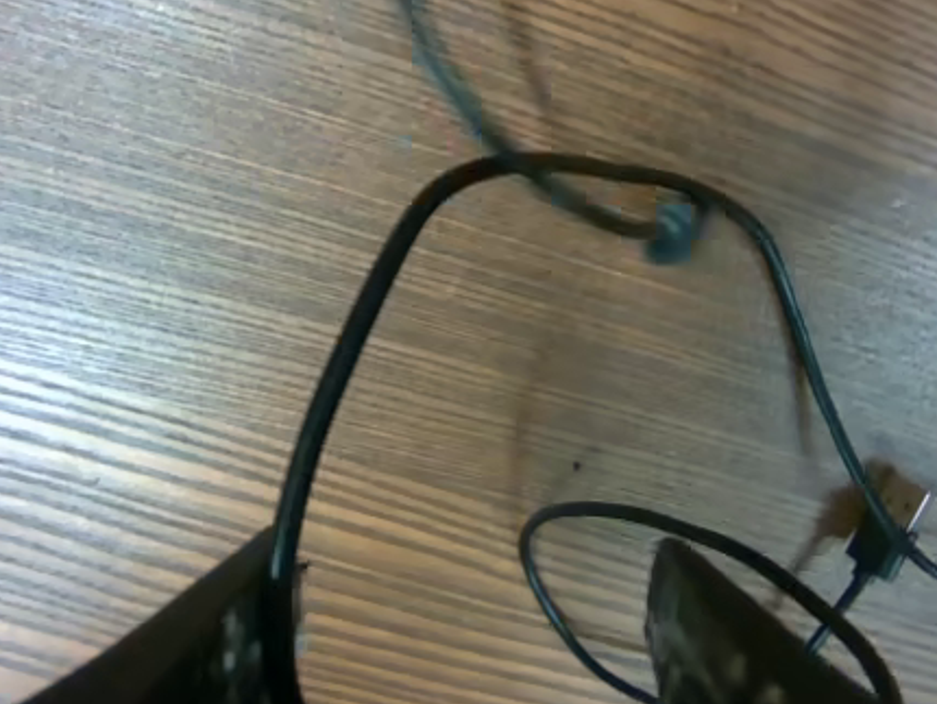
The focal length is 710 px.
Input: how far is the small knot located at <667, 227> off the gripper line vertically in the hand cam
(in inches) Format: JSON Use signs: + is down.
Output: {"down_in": -0.6}
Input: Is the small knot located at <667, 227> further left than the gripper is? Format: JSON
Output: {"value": false}
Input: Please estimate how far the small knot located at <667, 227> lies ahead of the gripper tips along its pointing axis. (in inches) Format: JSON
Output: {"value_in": 3.7}
